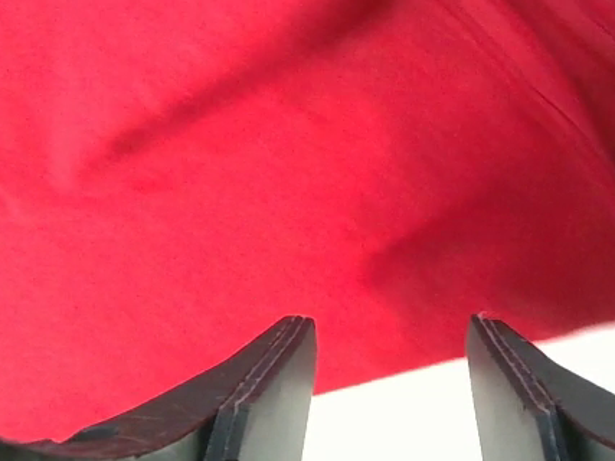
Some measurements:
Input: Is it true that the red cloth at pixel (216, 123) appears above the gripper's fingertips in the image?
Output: yep
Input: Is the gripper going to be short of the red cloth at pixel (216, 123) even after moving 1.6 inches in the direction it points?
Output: yep
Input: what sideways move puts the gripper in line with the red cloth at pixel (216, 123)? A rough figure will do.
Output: 2 inches left
